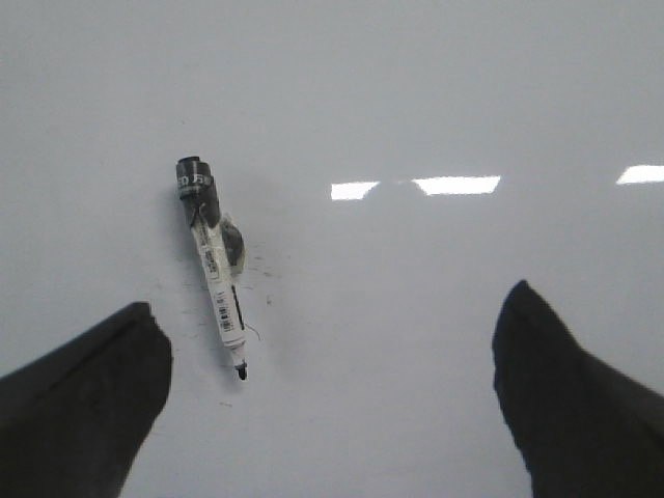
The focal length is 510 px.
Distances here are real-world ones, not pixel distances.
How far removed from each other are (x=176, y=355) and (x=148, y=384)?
0.815ft

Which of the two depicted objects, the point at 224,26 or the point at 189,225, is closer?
the point at 189,225

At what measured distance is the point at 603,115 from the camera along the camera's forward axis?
0.338 meters

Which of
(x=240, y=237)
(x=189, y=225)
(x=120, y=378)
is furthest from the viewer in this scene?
(x=240, y=237)

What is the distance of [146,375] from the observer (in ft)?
0.312

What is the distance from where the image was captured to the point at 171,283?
0.328 m

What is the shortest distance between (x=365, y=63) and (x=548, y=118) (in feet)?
0.412

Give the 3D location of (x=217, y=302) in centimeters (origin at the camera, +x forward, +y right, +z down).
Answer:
(30.5, -6.9, 4.6)

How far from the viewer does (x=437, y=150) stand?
13.18 inches

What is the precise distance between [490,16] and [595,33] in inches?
2.77

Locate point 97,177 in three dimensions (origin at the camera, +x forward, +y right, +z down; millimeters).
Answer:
(324, -149, -30)

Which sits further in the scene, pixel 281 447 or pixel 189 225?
pixel 281 447

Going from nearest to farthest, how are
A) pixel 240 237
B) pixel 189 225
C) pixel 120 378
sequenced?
pixel 120 378, pixel 189 225, pixel 240 237

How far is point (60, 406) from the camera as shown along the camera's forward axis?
0.234ft

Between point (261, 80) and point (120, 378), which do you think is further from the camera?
point (261, 80)

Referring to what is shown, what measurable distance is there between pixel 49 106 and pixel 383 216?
222 millimetres

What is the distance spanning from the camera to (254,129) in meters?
0.329

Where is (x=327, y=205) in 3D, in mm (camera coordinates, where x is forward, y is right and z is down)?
(333, -4, -13)

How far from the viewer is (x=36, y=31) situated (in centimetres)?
32.1

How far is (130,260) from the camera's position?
1.070 feet

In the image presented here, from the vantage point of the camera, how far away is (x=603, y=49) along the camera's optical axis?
13.28 inches

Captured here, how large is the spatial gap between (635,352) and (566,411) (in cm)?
31.2

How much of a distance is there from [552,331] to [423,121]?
0.853 ft
